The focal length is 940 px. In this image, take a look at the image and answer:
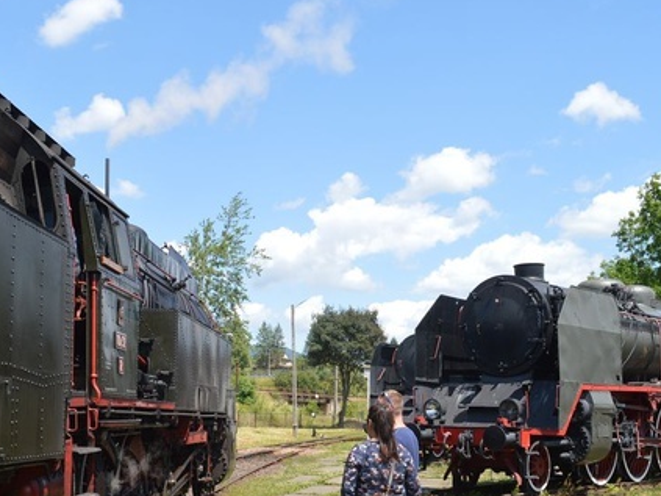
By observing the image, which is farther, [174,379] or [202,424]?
[202,424]

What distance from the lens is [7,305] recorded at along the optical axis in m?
5.87

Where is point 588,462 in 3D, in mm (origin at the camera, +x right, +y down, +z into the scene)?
(3768, 3149, 14027)

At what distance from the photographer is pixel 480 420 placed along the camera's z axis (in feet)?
45.9

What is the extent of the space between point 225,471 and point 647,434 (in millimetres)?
7694

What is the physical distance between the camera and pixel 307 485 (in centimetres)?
1630

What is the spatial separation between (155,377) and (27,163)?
316cm

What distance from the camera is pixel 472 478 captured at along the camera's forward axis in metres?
15.6

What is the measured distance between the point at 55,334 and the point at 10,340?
33.0 inches

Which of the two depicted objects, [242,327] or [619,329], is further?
[242,327]

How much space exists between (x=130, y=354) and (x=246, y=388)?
130 feet

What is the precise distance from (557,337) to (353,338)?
4521cm

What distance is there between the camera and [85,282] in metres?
7.96

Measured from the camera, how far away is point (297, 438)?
34.5m

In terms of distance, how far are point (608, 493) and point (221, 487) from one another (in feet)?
20.1

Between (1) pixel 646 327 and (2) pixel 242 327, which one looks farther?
(2) pixel 242 327

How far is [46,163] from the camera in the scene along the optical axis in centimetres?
756

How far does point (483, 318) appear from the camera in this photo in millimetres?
14863

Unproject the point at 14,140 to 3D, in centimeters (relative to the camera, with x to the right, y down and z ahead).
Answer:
(-247, -85, 724)

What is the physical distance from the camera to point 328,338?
5865 centimetres

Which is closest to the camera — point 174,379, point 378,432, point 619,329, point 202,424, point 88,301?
point 378,432

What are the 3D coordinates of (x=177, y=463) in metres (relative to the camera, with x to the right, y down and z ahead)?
(-1.91, 2.69, 11.51)

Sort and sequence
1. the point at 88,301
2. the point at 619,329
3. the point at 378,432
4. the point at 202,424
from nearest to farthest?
the point at 378,432 < the point at 88,301 < the point at 202,424 < the point at 619,329
